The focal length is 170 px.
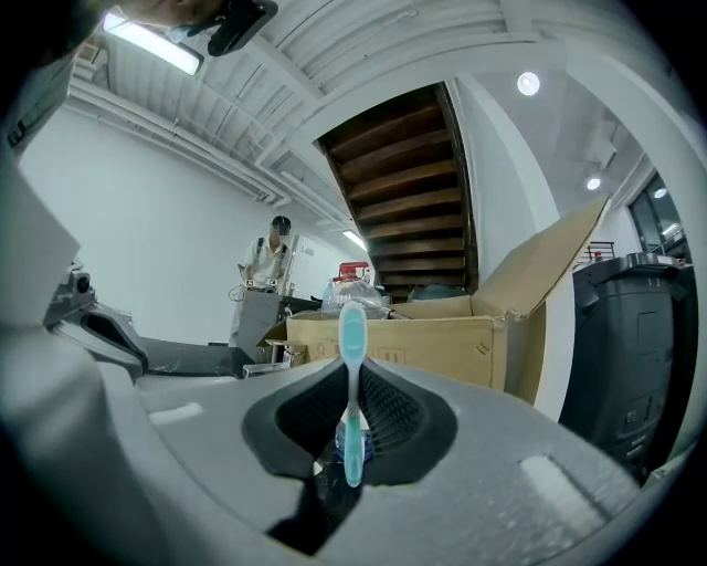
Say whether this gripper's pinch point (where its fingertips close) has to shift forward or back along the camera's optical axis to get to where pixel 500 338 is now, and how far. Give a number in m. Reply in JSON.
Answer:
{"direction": "forward", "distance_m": 0.064}

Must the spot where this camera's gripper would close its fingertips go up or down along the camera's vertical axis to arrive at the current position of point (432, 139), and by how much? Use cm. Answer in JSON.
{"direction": "up", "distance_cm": 120.0}

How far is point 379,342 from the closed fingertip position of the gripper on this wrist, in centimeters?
18.7

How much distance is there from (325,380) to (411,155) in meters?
1.72

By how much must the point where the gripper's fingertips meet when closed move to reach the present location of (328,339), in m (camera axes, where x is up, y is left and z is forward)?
(-0.084, 0.049, 0.250)

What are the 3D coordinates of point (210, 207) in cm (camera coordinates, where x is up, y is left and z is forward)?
(92.3, 186.0, 167.3)

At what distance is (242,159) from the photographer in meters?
1.77

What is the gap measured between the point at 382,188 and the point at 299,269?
75.59 inches

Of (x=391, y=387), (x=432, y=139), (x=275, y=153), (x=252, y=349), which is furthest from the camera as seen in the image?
(x=275, y=153)

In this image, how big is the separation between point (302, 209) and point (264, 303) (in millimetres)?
2359

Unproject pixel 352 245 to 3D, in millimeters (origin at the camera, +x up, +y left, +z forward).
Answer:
(741, 21, 3764)

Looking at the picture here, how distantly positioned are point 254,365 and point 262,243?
1.44 m

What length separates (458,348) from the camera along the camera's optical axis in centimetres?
20.0

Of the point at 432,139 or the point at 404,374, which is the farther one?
the point at 432,139

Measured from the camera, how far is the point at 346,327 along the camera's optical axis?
9.3 centimetres

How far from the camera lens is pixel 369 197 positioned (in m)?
1.71

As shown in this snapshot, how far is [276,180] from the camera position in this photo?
1.97 meters

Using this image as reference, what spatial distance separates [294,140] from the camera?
1.31 m

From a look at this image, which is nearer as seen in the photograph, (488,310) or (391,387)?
(391,387)

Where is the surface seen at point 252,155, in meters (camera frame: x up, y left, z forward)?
(1.624, 1.338, 1.704)

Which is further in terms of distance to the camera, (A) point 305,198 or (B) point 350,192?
(A) point 305,198

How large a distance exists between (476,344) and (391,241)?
195.0 centimetres

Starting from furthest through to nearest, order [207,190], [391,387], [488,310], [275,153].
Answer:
[207,190], [275,153], [488,310], [391,387]

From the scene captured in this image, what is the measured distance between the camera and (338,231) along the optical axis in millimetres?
3160

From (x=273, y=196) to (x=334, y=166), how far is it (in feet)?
3.69

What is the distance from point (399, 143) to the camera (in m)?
1.24

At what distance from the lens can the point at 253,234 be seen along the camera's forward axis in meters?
2.16
